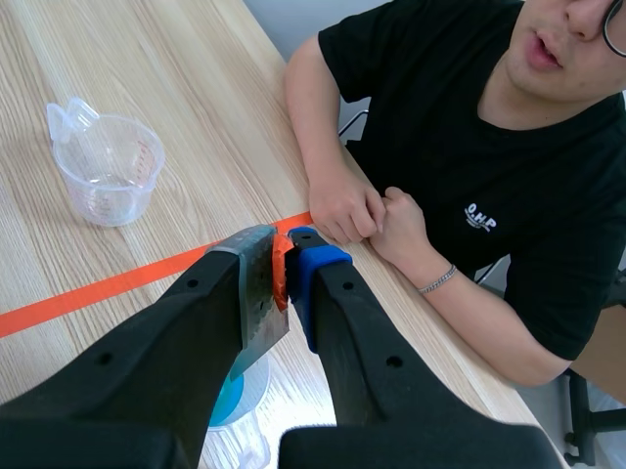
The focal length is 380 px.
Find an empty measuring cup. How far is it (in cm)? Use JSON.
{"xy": [105, 166], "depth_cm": 42.4}
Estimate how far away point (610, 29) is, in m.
0.342
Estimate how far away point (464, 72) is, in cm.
53.9
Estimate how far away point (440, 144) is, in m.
0.581
